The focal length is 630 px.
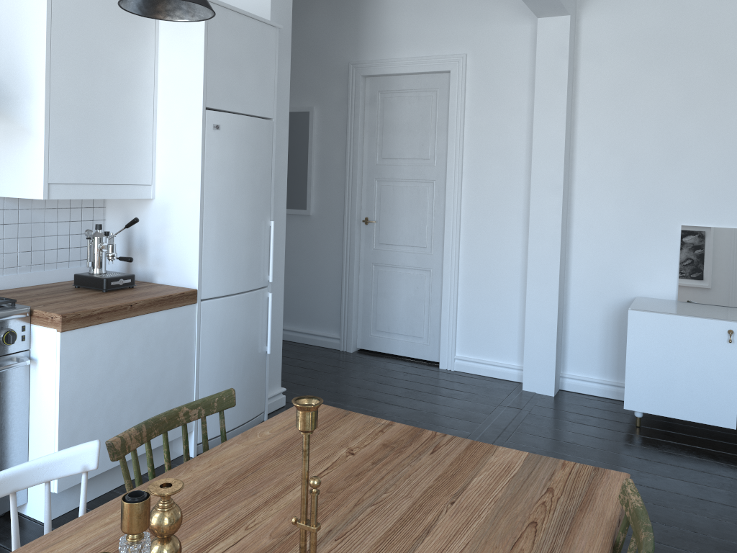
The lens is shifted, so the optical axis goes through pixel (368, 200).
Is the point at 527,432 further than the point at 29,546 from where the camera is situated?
Yes

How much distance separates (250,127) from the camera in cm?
353

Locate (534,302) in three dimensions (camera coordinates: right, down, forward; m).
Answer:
(1.18, 0.72, 4.50)

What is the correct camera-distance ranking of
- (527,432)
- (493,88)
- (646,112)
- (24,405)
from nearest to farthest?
(24,405) < (527,432) < (646,112) < (493,88)

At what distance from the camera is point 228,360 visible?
3459 mm

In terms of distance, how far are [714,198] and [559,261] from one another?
1063mm

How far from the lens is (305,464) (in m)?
0.97

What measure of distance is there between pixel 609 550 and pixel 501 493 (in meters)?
0.29

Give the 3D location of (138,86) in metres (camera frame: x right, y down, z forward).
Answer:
(-1.18, -0.59, 3.26)

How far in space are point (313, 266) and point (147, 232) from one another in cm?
233

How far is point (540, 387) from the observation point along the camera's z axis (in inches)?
176

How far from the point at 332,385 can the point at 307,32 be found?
3024 mm

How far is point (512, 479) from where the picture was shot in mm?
1616

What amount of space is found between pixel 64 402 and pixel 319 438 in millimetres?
1360

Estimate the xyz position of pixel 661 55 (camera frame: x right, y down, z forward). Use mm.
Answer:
(1979, -979, 4276)

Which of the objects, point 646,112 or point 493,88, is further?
point 493,88

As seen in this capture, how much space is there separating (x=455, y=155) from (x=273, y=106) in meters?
1.74

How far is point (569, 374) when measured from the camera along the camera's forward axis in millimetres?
4571

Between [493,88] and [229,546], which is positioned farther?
[493,88]

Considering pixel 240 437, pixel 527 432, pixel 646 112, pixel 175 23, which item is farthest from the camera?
pixel 646 112

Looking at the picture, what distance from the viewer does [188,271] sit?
3.29 metres

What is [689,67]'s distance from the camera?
13.8 ft

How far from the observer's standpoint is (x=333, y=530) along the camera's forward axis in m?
1.35
